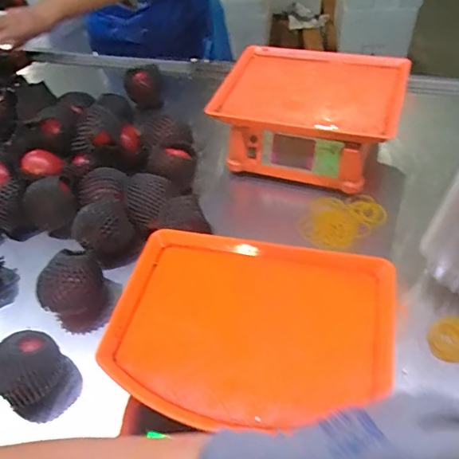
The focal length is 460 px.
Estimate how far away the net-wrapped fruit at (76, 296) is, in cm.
64.0
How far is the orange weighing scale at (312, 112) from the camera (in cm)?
82.8
